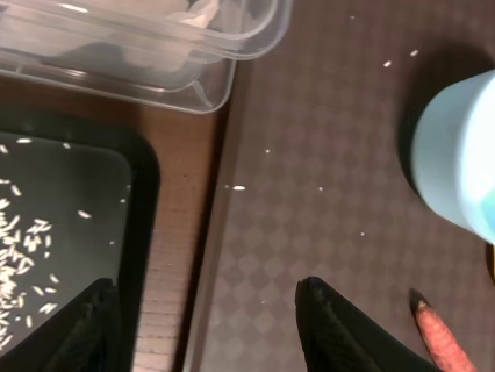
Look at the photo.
### remaining TCP advance to the small pale blue cup?
A: 65 millimetres
B: 189 millimetres
C: 38 millimetres
D: 111 millimetres
B

### Which is closer to the manipulator's fingertips, the shallow black rectangular tray at (x=98, y=176) or the brown tray at (x=330, y=219)?
A: the brown tray
B: the shallow black rectangular tray
B

### What's the left-right separation from the fingertips to the small pale blue cup?
A: 218 millimetres to the right
B: 218 millimetres to the left
A

